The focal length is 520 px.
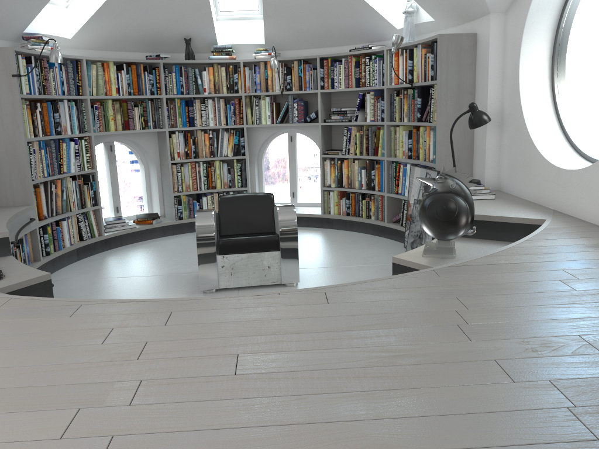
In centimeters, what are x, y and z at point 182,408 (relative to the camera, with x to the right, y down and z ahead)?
(-31, 53, 136)

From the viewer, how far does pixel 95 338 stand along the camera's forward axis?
71.2 inches

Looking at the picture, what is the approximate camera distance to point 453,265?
2479 mm

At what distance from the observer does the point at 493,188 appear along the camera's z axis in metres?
4.54

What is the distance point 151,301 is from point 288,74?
4.52 m

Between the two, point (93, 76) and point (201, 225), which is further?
point (93, 76)

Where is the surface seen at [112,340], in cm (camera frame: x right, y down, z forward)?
(-65, 45, 179)

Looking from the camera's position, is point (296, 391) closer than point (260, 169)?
Yes

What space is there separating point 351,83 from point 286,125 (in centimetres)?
94

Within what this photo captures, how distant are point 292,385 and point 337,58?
519 centimetres

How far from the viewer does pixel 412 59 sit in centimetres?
513

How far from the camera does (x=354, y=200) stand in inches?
241

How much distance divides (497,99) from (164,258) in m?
3.51

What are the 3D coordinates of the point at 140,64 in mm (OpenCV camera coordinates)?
(-1839, -1679, 6004)

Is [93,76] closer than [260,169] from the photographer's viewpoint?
Yes

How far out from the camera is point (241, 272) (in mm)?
4235

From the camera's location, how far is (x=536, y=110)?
13.3ft

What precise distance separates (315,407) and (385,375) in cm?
26

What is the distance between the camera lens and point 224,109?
6.33m

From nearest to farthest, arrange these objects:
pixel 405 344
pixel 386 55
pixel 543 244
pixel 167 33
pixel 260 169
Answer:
pixel 405 344
pixel 543 244
pixel 386 55
pixel 167 33
pixel 260 169

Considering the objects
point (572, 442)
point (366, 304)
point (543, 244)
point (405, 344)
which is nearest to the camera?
point (572, 442)

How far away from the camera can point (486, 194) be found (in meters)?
4.12

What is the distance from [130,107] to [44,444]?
506cm
